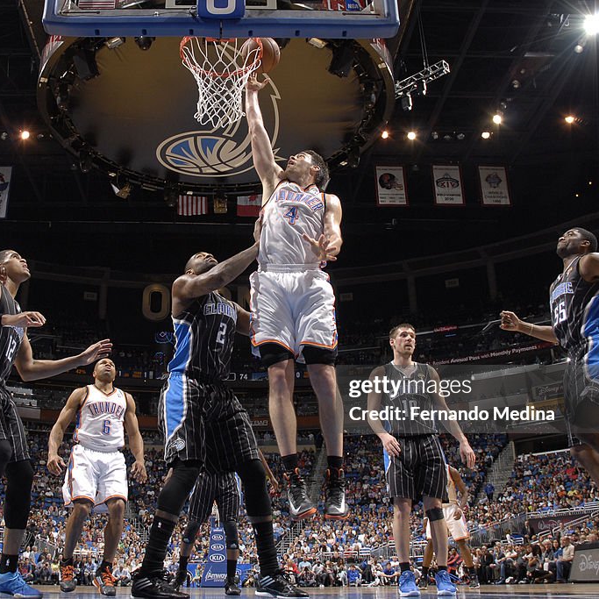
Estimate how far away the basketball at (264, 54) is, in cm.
541.2
